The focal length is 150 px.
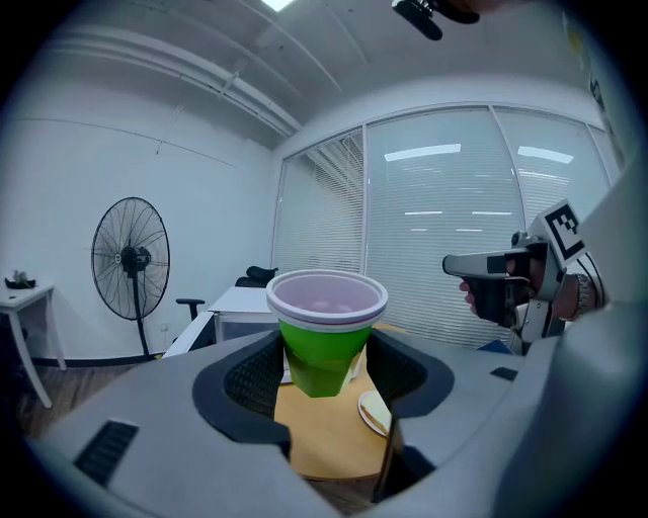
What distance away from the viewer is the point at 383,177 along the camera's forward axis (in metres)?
1.141

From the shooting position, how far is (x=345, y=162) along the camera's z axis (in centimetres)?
136.5

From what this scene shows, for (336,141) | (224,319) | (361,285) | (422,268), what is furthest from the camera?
(336,141)

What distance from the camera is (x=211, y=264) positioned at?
4.901 ft

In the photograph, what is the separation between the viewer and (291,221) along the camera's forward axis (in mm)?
1761

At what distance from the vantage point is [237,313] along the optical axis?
350mm

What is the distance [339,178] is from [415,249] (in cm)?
95.7

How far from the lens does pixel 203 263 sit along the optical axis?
1.426 m

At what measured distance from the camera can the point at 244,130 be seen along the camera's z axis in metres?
1.673

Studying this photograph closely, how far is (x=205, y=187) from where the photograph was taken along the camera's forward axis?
4.569 ft

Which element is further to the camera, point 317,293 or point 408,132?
point 408,132

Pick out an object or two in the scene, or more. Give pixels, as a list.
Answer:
- green cup [324,349]

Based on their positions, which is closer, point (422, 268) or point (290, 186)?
point (422, 268)

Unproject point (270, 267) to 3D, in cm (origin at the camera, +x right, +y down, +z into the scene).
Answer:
(-70.1, 15.6, 194.1)

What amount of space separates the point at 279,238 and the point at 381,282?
130.6 cm

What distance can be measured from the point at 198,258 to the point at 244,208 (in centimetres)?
82.4

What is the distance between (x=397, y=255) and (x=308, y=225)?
93.8 cm

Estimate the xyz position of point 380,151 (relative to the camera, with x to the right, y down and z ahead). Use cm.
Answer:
(49.8, -93.3, 115.9)
